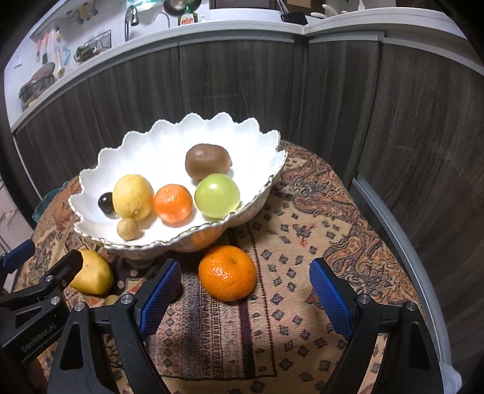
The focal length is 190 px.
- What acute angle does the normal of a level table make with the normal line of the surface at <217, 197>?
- 50 deg
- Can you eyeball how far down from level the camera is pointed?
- 40 deg
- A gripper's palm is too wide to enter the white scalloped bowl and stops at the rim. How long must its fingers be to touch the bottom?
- 6.1 centimeters
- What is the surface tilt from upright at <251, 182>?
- 47 deg
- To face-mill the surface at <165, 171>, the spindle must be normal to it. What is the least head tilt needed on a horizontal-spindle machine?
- 84 deg
